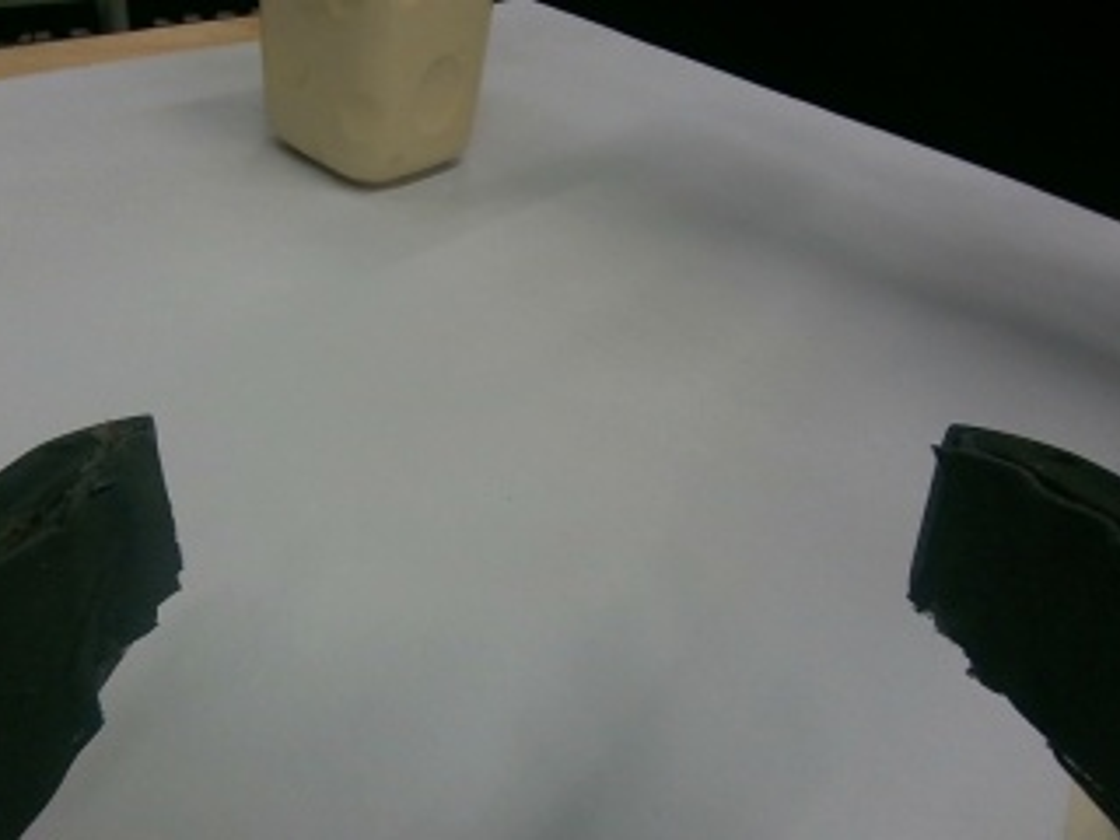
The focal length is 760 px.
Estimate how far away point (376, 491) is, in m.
0.216
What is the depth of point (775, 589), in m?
0.212
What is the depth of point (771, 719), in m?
0.182
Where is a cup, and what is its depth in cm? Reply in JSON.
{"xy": [376, 82], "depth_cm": 31.3}
